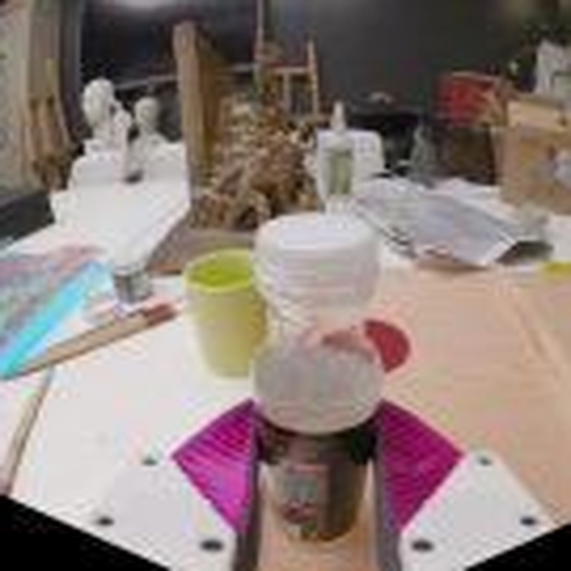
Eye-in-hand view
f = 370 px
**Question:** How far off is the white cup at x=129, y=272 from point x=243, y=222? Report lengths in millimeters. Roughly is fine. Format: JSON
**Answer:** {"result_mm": 228}

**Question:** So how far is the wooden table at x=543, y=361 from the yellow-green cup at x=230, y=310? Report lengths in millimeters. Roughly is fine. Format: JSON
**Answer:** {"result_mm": 316}

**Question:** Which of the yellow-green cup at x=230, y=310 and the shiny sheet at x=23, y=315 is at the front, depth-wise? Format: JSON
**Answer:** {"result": "yellow-green cup"}

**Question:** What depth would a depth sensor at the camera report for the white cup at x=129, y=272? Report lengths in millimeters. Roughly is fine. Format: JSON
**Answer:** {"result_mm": 452}

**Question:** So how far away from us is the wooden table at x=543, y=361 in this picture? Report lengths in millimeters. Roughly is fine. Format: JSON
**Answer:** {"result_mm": 308}

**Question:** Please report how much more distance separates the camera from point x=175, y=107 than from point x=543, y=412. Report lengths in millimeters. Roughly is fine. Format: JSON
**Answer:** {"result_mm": 2079}

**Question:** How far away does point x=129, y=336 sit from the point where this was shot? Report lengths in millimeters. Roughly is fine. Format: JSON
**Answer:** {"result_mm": 403}

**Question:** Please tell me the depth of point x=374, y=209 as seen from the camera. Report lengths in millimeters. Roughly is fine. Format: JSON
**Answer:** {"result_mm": 731}

